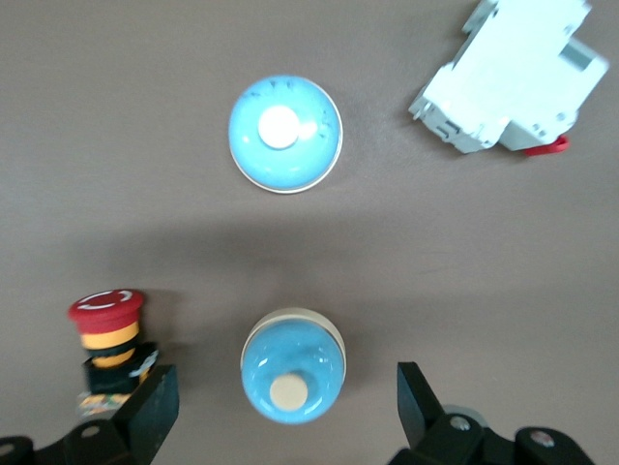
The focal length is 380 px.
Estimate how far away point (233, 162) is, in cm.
21.9
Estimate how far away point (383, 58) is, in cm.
20.9
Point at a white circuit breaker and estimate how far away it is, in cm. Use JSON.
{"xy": [515, 87], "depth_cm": 17.5}
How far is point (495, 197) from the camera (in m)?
0.215
